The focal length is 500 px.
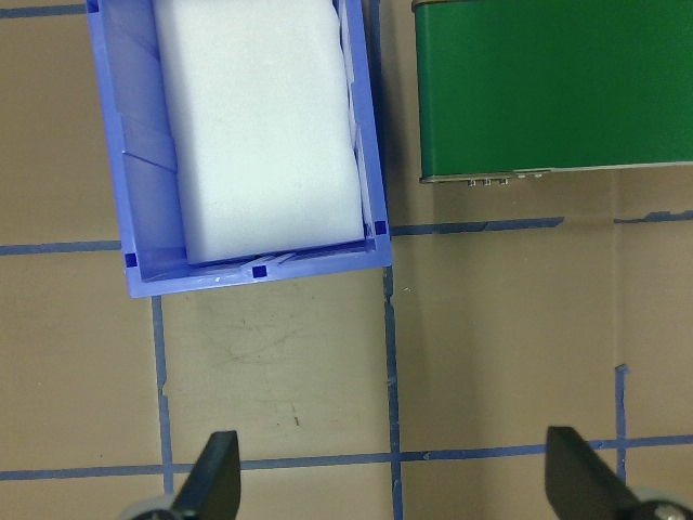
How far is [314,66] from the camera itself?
0.47m

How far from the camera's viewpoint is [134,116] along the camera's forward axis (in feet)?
1.32

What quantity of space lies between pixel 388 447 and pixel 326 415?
7.4 cm

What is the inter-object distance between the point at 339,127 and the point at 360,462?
1.127ft

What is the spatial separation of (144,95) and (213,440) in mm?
378

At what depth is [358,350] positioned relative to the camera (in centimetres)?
52.2

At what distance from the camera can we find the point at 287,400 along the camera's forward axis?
525mm

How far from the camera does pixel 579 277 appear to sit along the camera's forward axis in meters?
0.52

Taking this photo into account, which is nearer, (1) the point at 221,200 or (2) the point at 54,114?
(1) the point at 221,200

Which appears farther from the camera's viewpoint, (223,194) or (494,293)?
(494,293)

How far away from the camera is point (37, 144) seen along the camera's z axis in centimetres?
51.1

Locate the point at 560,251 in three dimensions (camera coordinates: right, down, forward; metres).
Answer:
(0.215, -0.009, 0.515)

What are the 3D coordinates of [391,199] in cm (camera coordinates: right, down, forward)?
(4.1, -6.2, 51.2)

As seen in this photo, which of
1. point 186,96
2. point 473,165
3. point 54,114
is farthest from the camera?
point 54,114

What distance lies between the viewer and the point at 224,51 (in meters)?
0.47

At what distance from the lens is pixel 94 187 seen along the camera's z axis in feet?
1.68

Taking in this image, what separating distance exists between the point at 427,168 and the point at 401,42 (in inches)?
5.95

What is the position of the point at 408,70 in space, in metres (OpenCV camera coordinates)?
(0.058, -0.191, 0.504)

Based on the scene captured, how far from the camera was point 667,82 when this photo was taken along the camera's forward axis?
431 millimetres

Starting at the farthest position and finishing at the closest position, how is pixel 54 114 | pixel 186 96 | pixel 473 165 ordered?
pixel 54 114
pixel 186 96
pixel 473 165

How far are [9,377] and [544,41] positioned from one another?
0.62m

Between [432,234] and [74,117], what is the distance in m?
0.38

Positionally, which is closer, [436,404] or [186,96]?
[186,96]
